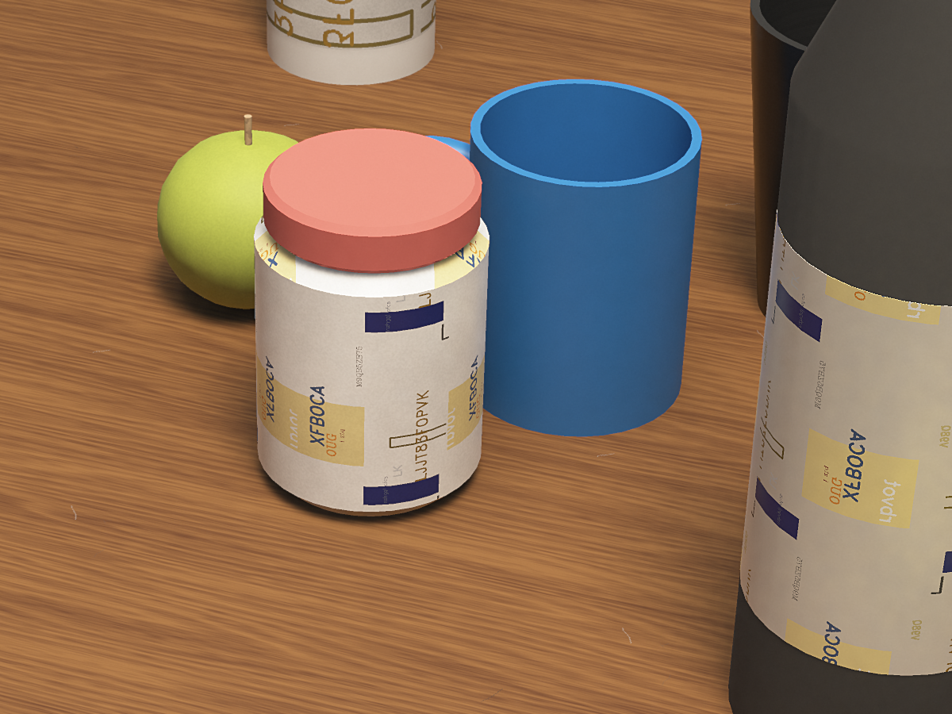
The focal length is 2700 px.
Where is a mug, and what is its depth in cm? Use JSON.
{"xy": [585, 252], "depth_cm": 81.0}
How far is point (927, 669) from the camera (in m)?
0.69
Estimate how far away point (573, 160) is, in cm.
87.0
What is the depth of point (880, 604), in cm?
67.6
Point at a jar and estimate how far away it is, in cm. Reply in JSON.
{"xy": [370, 320], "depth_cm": 76.3}
